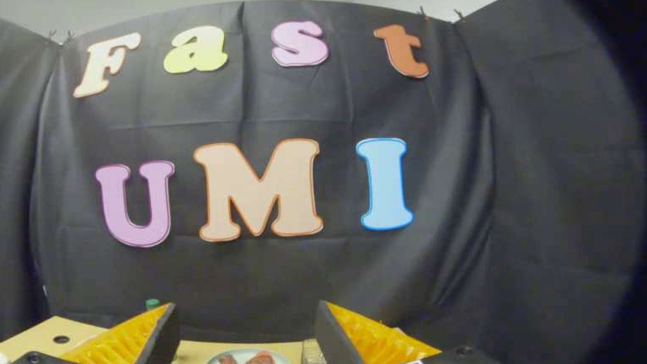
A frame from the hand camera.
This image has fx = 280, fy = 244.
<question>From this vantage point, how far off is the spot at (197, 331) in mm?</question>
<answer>670 millimetres</answer>
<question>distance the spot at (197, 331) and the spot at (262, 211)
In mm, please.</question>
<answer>490 millimetres</answer>
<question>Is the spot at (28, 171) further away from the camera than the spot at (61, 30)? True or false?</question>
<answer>false</answer>
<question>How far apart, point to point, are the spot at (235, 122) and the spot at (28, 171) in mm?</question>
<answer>819 millimetres</answer>
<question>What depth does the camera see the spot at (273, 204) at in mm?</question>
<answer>749 millimetres</answer>
